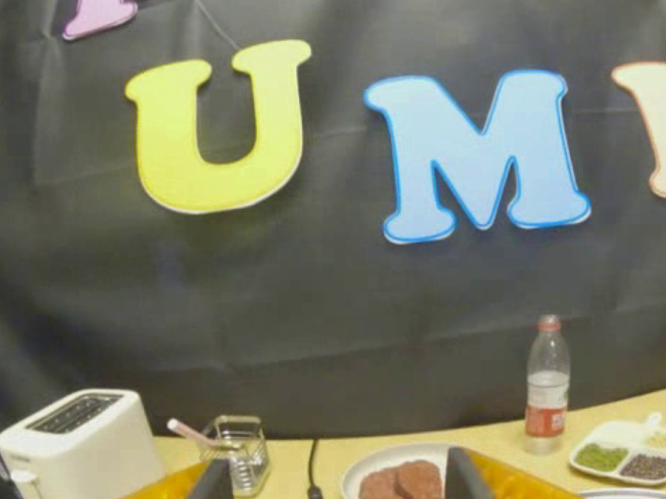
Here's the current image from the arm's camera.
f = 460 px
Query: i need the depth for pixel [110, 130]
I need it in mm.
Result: roughly 745 mm
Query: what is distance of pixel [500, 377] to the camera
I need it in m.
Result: roughly 0.688 m
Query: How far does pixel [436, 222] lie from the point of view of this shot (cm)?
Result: roughly 71.7 cm
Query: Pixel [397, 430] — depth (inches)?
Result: roughly 27.9 in
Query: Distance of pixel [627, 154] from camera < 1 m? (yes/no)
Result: yes
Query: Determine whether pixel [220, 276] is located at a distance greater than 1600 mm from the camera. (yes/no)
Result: no
